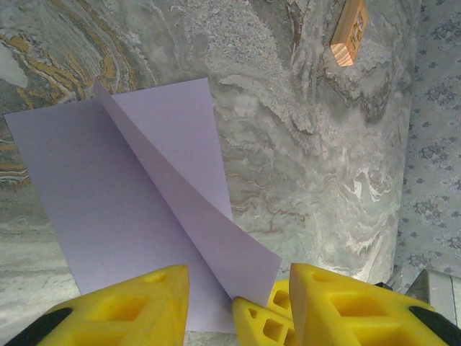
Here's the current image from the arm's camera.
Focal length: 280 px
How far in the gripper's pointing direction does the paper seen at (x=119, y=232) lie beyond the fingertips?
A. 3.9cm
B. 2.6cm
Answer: A
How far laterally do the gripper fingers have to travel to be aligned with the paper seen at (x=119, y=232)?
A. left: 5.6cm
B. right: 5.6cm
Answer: A
